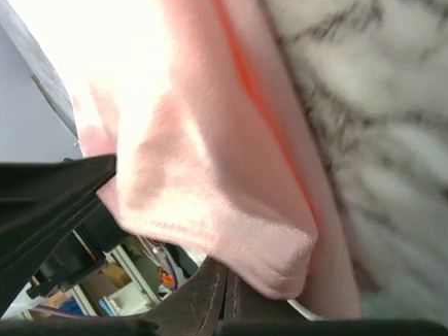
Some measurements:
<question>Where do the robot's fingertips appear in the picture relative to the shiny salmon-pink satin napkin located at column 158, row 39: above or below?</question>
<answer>below</answer>
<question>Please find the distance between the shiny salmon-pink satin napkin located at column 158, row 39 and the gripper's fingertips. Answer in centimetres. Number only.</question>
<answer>9</answer>
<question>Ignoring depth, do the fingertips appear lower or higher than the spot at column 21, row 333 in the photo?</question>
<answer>higher</answer>
